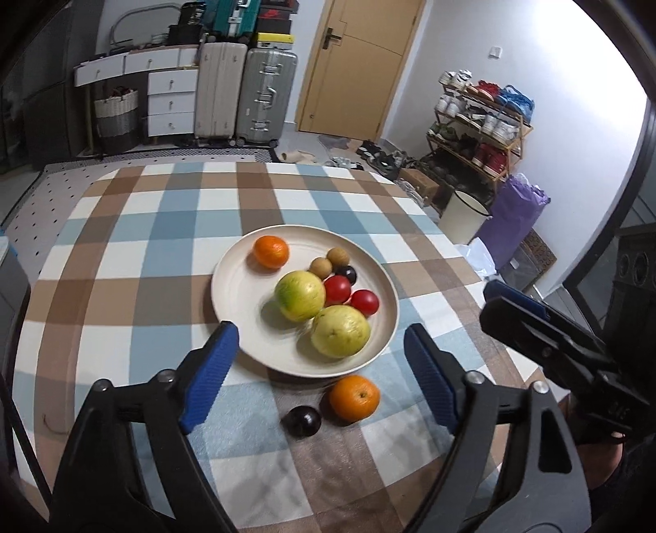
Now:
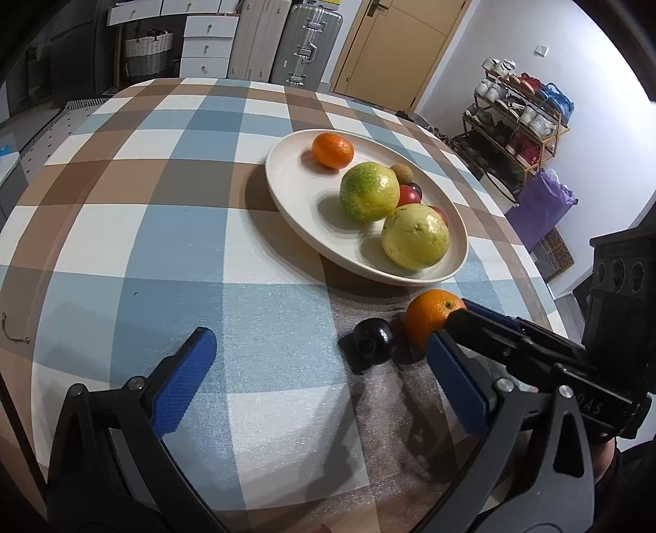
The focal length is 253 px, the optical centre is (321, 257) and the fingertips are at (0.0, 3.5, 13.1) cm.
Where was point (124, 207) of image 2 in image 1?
[114, 328]
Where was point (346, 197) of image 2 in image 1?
[279, 306]
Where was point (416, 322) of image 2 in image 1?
[338, 404]
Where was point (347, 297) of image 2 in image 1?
[287, 387]
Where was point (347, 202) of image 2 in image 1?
[281, 310]
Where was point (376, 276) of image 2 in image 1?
[306, 373]
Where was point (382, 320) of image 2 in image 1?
[308, 407]
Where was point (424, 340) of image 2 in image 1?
[344, 415]
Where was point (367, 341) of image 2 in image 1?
[296, 425]
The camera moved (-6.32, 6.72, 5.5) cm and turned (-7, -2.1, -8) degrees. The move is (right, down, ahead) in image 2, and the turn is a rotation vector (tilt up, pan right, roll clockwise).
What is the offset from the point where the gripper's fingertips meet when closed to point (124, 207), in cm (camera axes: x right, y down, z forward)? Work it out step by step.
Match in image 1: (114, 328)
Lens distortion: too large to triangulate
Depth ≈ 17.0 cm
Right of the camera ≈ -17.4 cm
Down from the camera ≈ -4.4 cm
From the fingertips = (right, down, depth) − fingertips = (-17.4, -4.4, 17.0) − (0.0, 3.5, 13.1) = (-17.4, -7.9, 3.9) cm
Between the fingers? no
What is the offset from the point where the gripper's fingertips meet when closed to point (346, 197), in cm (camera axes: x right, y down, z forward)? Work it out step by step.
Match in image 1: (279, 306)
Lens distortion: small
Without the rotation = (279, 306) rotated by (7, 2.1, 8) degrees = (285, 269)
Parallax in y = 269 − 197 = 72 px
Pixels from centre = 269 − 257 = 12 px
Depth = (focal length × move down − pixels from centre × move ahead) ÷ parallax = (253 × 6.72 − 12 × 5.5) ÷ 72 = (1700.16 − 66) ÷ 72 = 1634.16 ÷ 72 = 22.7 cm
Right of the camera ≈ 2.3 cm
Down from the camera ≈ -5.5 cm
From the fingertips = (right, down, depth) − fingertips = (2.3, -5.5, 22.7) − (0.0, 3.5, 13.1) = (2.3, -9.0, 9.6) cm
Between the fingers? no
